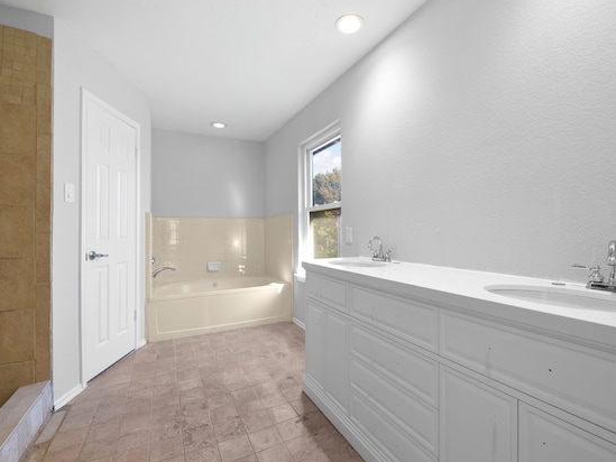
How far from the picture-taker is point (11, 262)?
6.39 feet

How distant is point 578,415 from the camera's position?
723 millimetres

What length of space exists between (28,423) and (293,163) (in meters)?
3.08

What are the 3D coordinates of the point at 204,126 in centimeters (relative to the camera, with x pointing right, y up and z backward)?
(-135, 139, -418)

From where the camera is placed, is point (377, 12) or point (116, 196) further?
point (116, 196)

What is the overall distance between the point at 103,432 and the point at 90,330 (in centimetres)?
85

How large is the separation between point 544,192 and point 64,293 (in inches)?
112

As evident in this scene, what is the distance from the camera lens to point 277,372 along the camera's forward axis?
2.49m

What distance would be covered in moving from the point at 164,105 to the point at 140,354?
2595mm

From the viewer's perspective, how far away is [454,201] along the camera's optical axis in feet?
5.51

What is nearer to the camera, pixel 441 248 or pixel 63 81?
pixel 441 248

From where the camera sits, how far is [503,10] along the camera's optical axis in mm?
1441

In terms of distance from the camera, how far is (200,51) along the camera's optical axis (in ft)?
8.05

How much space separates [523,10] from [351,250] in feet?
6.01

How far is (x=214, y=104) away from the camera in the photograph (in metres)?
3.49

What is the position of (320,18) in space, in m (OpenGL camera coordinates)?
(0.09, 1.39, -2.03)

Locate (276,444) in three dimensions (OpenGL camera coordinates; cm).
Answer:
(-16, -114, -166)

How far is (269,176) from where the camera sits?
459 centimetres

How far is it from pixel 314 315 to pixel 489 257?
112 centimetres

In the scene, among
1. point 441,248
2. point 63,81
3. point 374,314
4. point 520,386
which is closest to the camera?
point 520,386

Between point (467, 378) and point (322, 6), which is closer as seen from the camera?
point (467, 378)

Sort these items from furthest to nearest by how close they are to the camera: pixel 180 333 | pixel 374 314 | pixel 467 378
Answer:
pixel 180 333, pixel 374 314, pixel 467 378

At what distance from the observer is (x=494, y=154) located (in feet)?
4.85
